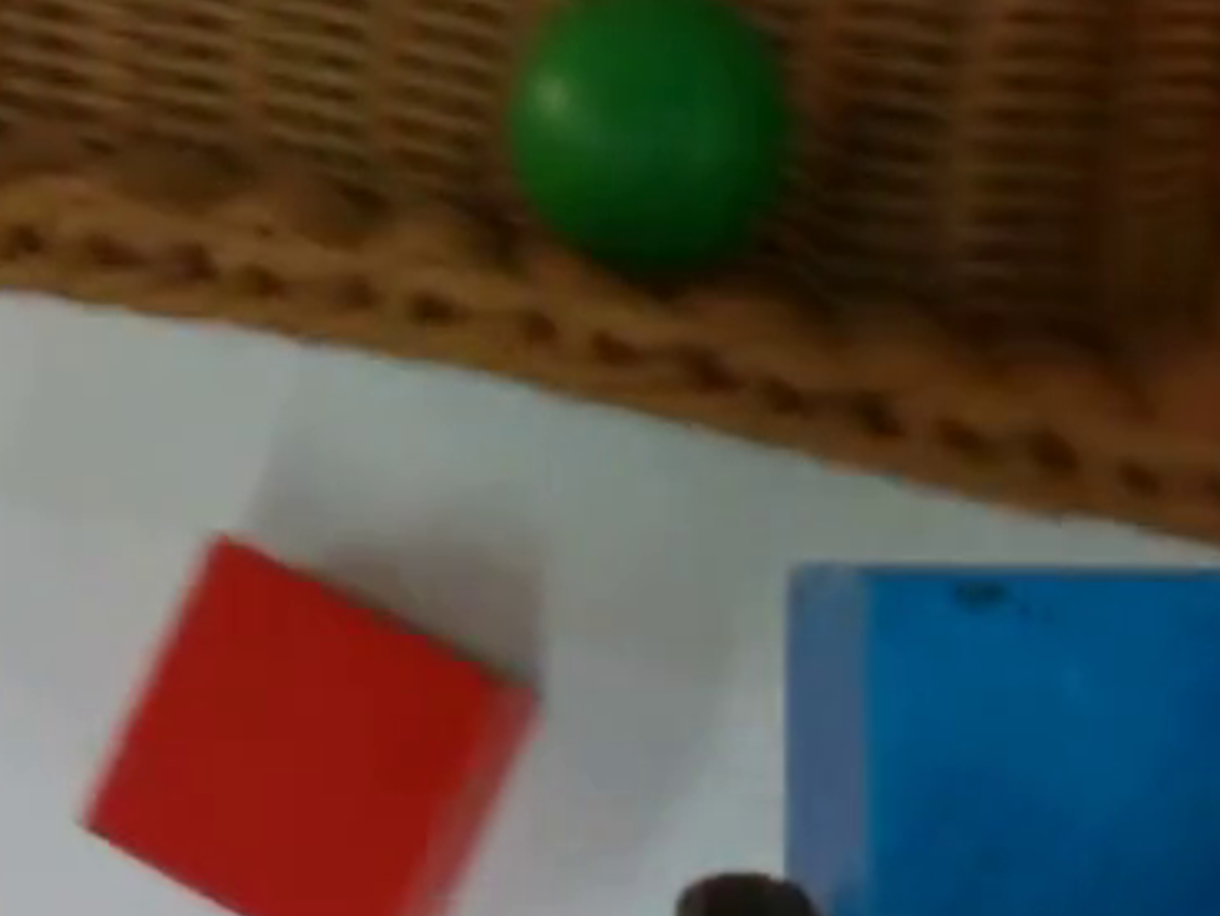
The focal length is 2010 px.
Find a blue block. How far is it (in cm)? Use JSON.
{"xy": [1155, 884], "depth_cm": 10.1}
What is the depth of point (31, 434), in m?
0.35
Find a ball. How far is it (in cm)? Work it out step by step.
Position in the image: (646, 124)
Edges: (518, 79), (784, 168)
Size in the image = √((784 - 518)² + (168 - 79)²) = 280 px
Actual size ≈ 4.2 cm
Distance from the camera = focal length × actual size / size in the image = 2010 × 4.2 / 280 = 30.1 cm
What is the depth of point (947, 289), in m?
0.32
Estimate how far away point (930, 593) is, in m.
0.10
